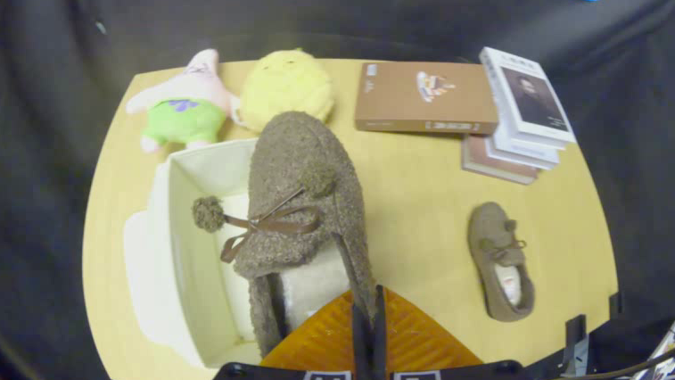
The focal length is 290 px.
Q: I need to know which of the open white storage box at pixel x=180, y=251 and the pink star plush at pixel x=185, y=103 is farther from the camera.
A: pink star plush
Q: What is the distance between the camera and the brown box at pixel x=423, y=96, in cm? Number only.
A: 49.7
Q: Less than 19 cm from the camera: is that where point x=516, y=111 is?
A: No.
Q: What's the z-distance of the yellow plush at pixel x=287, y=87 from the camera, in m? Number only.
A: 0.448
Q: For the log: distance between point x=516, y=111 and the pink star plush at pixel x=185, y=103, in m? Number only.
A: 0.590
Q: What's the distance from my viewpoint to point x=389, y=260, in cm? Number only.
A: 44.4
